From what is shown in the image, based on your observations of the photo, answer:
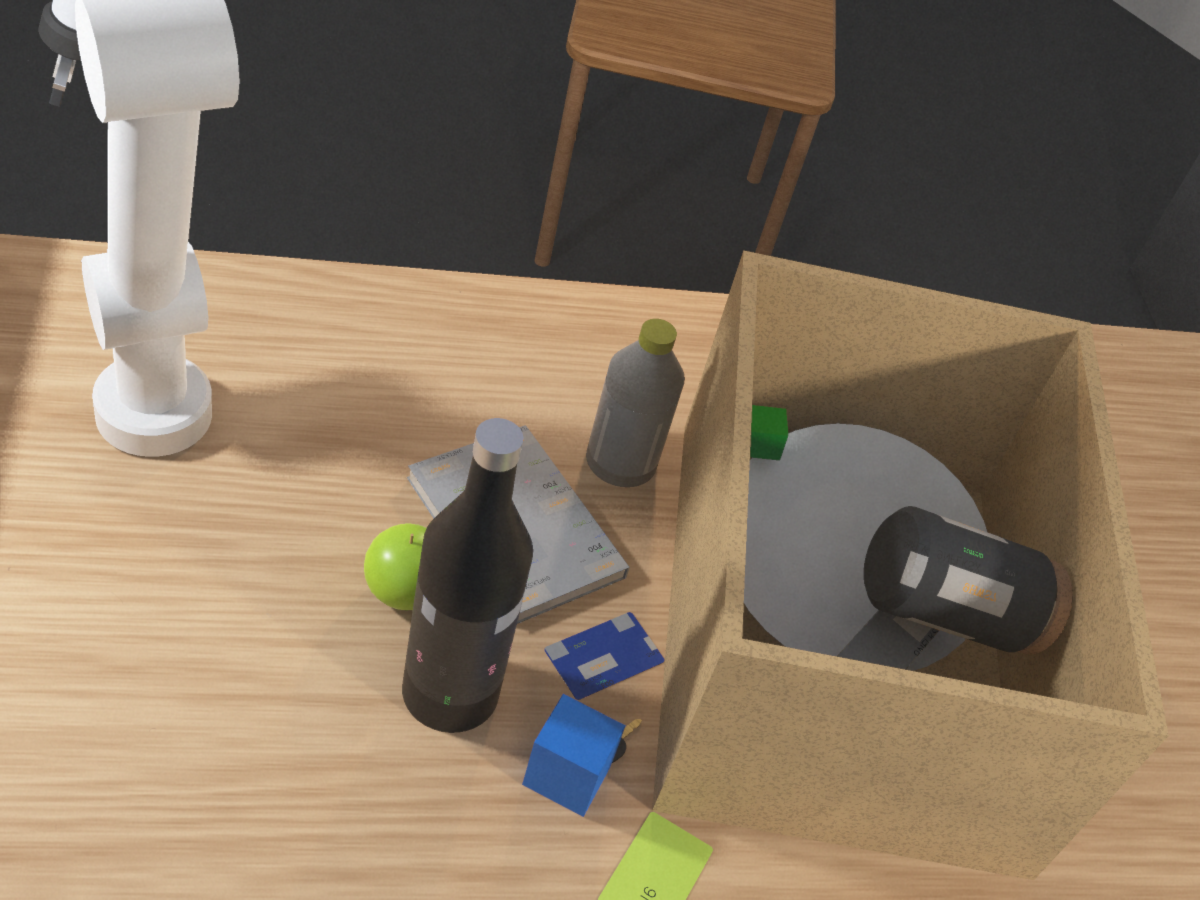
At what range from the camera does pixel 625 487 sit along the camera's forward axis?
129.1 cm

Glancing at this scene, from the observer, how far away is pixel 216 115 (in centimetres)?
272.5

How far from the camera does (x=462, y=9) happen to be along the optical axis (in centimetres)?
310.8

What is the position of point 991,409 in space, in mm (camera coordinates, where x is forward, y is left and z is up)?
(1279, -348, 36)

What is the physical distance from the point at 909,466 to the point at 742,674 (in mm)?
383

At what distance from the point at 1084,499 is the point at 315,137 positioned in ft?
6.436

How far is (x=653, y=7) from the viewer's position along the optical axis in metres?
2.386

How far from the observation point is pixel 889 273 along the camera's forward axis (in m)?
2.776

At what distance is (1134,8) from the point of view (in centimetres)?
362.6

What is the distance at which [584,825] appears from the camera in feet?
3.502

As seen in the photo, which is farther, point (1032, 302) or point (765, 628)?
point (1032, 302)

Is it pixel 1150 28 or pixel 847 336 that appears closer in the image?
pixel 847 336

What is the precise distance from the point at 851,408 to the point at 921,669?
241 mm

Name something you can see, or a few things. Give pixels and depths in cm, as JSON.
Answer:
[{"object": "block", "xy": [573, 754], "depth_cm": 103.1}, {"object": "jar", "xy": [966, 582], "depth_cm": 106.3}]

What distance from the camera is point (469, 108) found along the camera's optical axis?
288.1 centimetres

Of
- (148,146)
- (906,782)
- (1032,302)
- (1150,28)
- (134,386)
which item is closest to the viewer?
(148,146)

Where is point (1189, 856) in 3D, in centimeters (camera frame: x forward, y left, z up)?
(114.4, -46.8, -32.3)

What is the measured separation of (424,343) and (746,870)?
57.8cm
